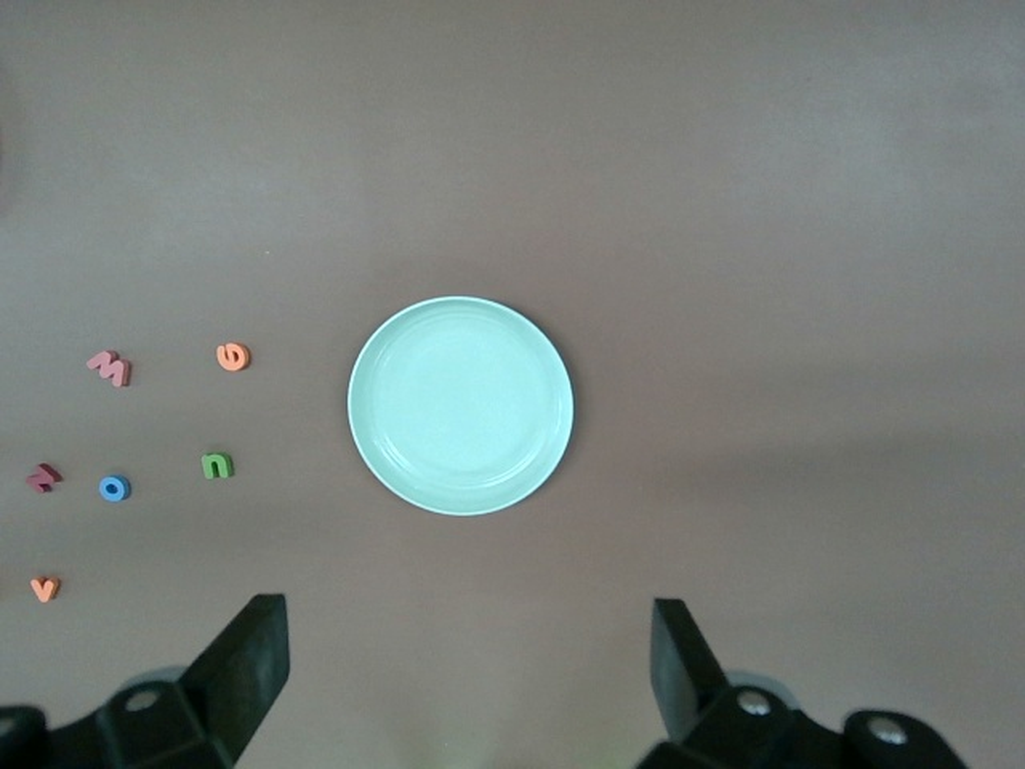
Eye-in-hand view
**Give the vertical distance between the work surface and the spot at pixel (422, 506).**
It's 0.8 in up.

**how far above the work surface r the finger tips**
I'd estimate 15.8 in.

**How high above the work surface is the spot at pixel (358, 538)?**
It's 0.0 in up.

